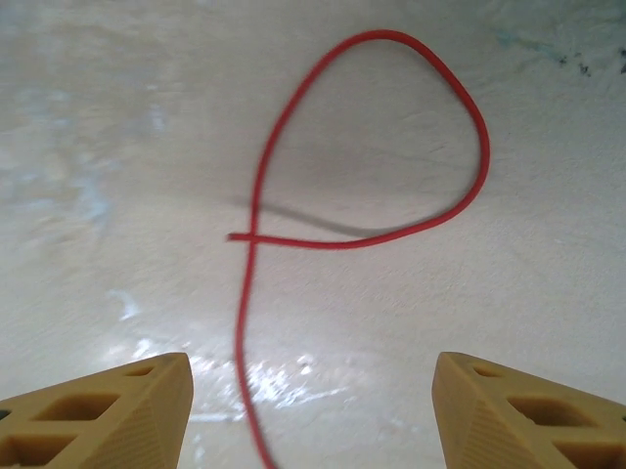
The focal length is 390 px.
**Tell me the distance from the camera to pixel [41, 52]. No need to be exact. Tell me briefly.**
Roughly 14 cm.

**distance from camera to pixel [203, 72]? No need to be exact. Answer in a sentence.**
Its depth is about 15 cm.

**Could you figure out which of pixel [506, 390] and pixel [43, 143] is farther away? Tell me briefly.**
Pixel [43, 143], by depth.

